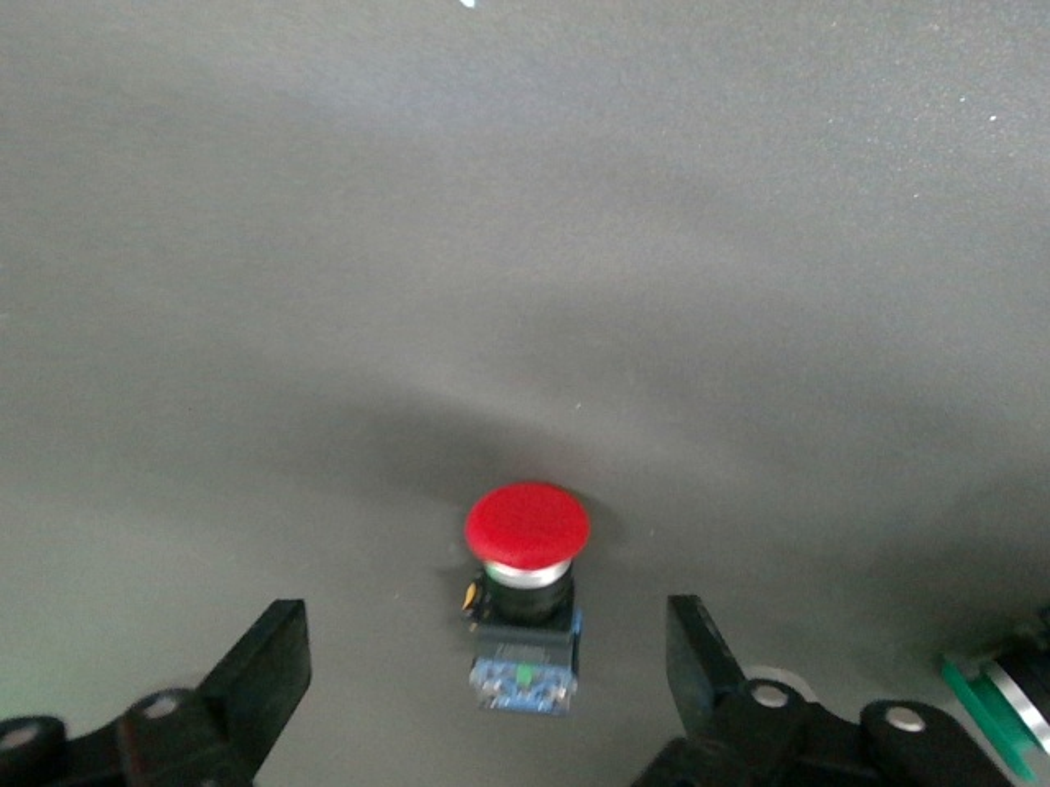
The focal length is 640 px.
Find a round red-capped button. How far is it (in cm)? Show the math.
Position in the image: (530, 525)
Edges: (466, 526), (588, 526)
Size in pixels = 588 - 466 = 122 px
True size ≈ 3.8 cm
Depth = focal length · true size / size in pixels = 640 · 3.8 / 122 = 19.9 cm
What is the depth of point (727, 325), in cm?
18.7
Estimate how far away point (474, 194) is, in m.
0.180
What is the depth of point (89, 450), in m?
0.234
